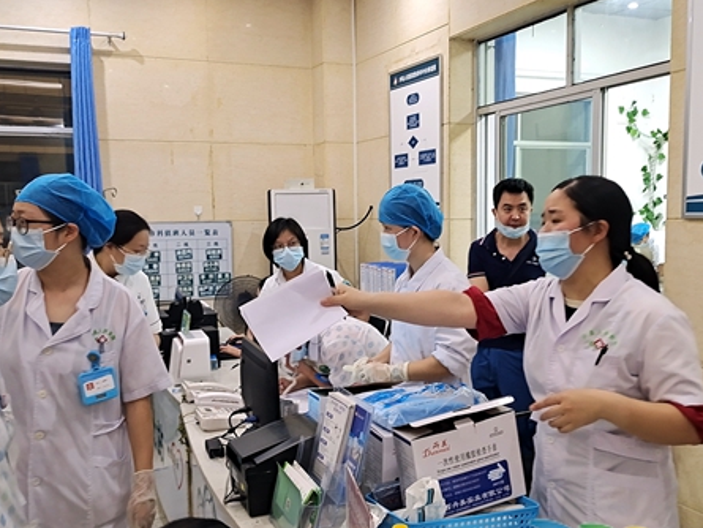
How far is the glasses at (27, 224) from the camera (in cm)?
179.7
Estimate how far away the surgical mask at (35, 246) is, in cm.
178.0
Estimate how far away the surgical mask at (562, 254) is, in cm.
161.0
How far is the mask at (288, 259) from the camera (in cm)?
308.0
